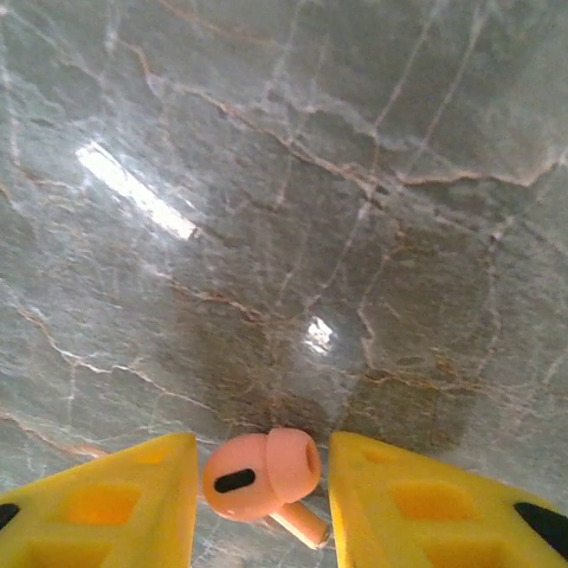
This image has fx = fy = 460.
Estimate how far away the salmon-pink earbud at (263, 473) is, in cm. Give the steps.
Real size ~ 2.1 cm
Endpoints: (209, 457), (314, 489)
Size in pixels = sqrt((314 - 209)**2 + (489 - 457)**2) = 110 px
Distance = focal length * real size / size in pixels = 460 * 2.1 / 110 = 8.8 cm
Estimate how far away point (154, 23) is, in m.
0.061
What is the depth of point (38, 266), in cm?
8.6
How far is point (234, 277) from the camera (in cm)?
7.8
